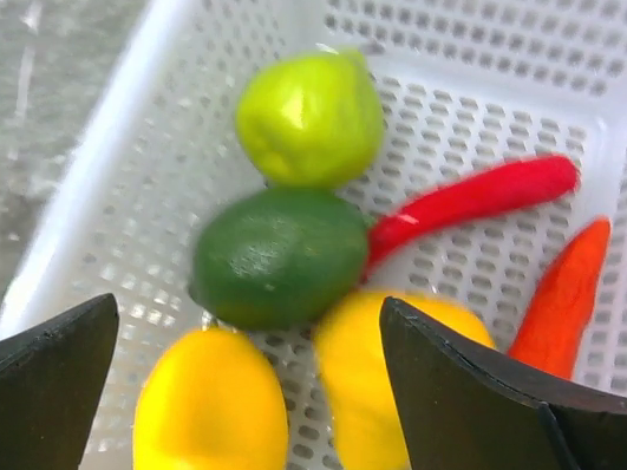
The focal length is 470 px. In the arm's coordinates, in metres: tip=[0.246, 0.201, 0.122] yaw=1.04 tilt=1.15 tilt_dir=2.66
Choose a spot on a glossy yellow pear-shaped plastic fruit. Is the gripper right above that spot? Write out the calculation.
Glossy yellow pear-shaped plastic fruit: pixel (309, 125)
Going straight down, the gripper lands at: (267, 331)
Error right in the image ≈ 0.021 m
Error up in the image ≈ 0.092 m
Image right, in the arm's axes = (cos(yaw), sin(yaw)) = (cos(1.04), sin(1.04)) = (0.506, 0.862)
Image up, in the arm's axes = (-sin(yaw), cos(yaw)) = (-0.862, 0.506)
Move = error right · image right + error up · image up = 0.021 · (0.506, 0.862) + 0.092 · (-0.862, 0.506) = (-0.069, 0.065) m
Target = tip + move = (0.246, 0.201) + (-0.069, 0.065) = (0.177, 0.266) m
Distance to move = √((-0.069)² + 0.065²) = 0.095 m
Lined up (within 0.02 m)? 0.095 ≥ 0.02, so no
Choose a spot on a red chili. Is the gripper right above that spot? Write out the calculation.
Red chili: pixel (517, 184)
Going straight down, the gripper lands at: (267, 331)
Error right in the image ≈ 0.127 m
Error up in the image ≈ 0.076 m
Image right, in the arm's axes = (cos(yaw), sin(yaw)) = (cos(1.04), sin(1.04)) = (0.506, 0.862)
Image up, in the arm's axes = (-sin(yaw), cos(yaw)) = (-0.862, 0.506)
Move = error right · image right + error up · image up = 0.127 · (0.506, 0.862) + 0.076 · (-0.862, 0.506) = (-0.001, 0.148) m
Target = tip + move = (0.246, 0.201) + (-0.001, 0.148) = (0.245, 0.349) m
Distance to move = √((-0.001)² + 0.148²) = 0.148 m
Lined up (within 0.02 m)? 0.148 ≥ 0.02, so no
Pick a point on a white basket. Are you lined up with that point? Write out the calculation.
White basket: pixel (502, 65)
Going straight down, the gripper lands at: (267, 331)
Error right in the image ≈ 0.133 m
Error up in the image ≈ 0.153 m
Image right, in the arm's axes = (cos(yaw), sin(yaw)) = (cos(1.04), sin(1.04)) = (0.506, 0.862)
Image up, in the arm's axes = (-sin(yaw), cos(yaw)) = (-0.862, 0.506)
Move = error right · image right + error up · image up = 0.133 · (0.506, 0.862) + 0.153 · (-0.862, 0.506) = (-0.065, 0.192) m
Target = tip + move = (0.246, 0.201) + (-0.065, 0.192) = (0.181, 0.393) m
Distance to move = √((-0.065)² + 0.192²) = 0.203 m
Lined up (within 0.02 m)? 0.203 ≥ 0.02, so no
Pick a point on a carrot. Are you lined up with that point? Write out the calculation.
Carrot: pixel (546, 344)
Going straight down, the gripper lands at: (267, 331)
Error right in the image ≈ 0.127 m
Error up in the image ≈ -0.005 m
Image right, in the arm's axes = (cos(yaw), sin(yaw)) = (cos(1.04), sin(1.04)) = (0.506, 0.862)
Image up, in the arm's axes = (-sin(yaw), cos(yaw)) = (-0.862, 0.506)
Move = error right · image right + error up · image up = 0.127 · (0.506, 0.862) + (-0.005) · (-0.862, 0.506) = (0.069, 0.107) m
Target = tip + move = (0.246, 0.201) + (0.069, 0.107) = (0.315, 0.308) m
Distance to move = √(0.069² + 0.107²) = 0.127 m
Lined up (within 0.02 m)? 0.127 ≥ 0.02, so no
